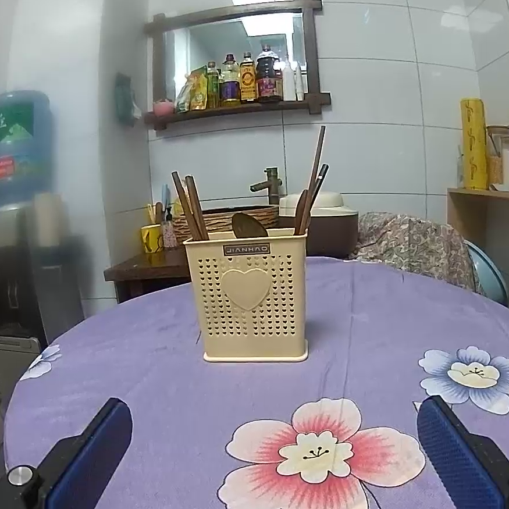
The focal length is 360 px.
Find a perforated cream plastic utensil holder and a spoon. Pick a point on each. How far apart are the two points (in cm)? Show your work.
Perforated cream plastic utensil holder: pixel (249, 283), depth ≈ 40.9 cm
Spoon: pixel (245, 225), depth ≈ 42.3 cm
Difference in the image plane ≈ 7.0 cm
Depth difference = 42.3 − 40.9 = 1.4 cm
Total distance = √(difference in the image plane² + depth difference²) = √(7.0² + 1.4²) = 7.1 cm
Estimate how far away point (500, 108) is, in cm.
106.7
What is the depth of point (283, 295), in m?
0.412
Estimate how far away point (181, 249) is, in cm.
136.1
